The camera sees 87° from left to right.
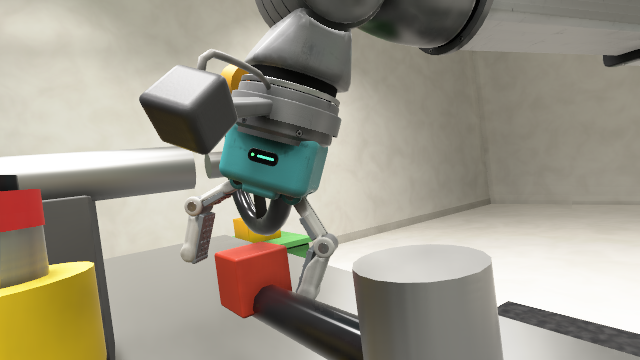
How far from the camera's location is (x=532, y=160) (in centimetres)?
603.5

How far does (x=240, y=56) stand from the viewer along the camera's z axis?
423.4 centimetres

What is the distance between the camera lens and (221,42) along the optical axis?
411.7 cm

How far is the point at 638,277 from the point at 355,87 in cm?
385.8

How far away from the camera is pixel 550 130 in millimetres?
5736

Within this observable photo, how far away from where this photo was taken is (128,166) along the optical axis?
0.346 m

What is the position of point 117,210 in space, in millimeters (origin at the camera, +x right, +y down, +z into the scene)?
(-2062, 311, 3462)

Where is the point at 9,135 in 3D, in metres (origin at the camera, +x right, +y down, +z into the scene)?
(-2.793, -0.400, 3.059)

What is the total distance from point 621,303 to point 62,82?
4.807 meters

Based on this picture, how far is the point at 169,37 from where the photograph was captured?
150.03 inches

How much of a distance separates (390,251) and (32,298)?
151mm

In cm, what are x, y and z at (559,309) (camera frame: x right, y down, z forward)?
(148.7, 80.4, 211.2)

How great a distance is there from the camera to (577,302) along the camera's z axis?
2173 millimetres

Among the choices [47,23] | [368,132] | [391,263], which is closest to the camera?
[391,263]

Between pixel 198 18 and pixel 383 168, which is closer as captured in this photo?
pixel 198 18

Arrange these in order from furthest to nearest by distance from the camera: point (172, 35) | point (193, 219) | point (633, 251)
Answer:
point (172, 35), point (633, 251), point (193, 219)

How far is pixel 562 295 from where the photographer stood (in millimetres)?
2300

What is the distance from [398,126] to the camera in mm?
5588

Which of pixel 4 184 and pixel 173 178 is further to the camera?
pixel 173 178

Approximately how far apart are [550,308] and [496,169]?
4.997m

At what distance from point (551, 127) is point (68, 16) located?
6.829 m

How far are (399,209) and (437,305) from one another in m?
5.571

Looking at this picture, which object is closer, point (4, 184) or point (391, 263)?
point (391, 263)
